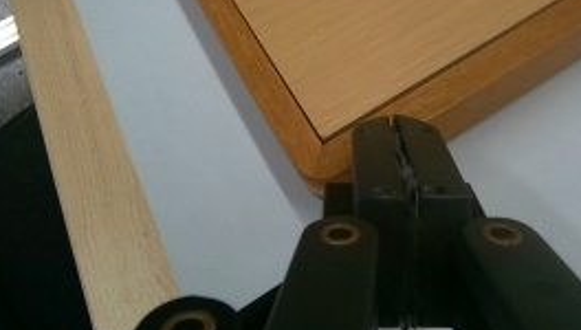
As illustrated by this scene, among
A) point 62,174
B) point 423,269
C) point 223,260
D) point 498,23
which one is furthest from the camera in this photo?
point 62,174

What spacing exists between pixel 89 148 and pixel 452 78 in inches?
4.41

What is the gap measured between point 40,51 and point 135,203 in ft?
0.240

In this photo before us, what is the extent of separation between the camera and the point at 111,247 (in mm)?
143

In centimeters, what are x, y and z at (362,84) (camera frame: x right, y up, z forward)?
(1.8, 2.0, 11.4)

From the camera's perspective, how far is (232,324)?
0.194 ft

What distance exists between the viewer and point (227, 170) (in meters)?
0.142

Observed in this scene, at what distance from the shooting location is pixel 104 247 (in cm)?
14.3

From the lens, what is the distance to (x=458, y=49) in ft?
0.364

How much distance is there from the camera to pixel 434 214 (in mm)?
71

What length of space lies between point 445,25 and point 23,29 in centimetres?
15.2

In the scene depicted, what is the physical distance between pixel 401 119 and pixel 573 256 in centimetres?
5.5

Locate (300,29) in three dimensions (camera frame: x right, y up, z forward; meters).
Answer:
(0.003, 0.036, 0.125)

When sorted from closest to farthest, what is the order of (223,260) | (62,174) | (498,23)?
1. (498,23)
2. (223,260)
3. (62,174)

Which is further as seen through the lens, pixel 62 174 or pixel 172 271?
pixel 62 174

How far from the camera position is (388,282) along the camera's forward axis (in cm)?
7.6

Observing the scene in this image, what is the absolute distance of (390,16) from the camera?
0.392 feet

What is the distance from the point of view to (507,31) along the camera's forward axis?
0.110 meters

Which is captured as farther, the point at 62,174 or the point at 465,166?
the point at 62,174

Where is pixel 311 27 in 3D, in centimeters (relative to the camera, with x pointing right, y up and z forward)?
(0.6, 3.6, 12.4)

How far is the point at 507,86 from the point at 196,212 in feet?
0.296

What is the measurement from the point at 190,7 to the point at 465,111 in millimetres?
106
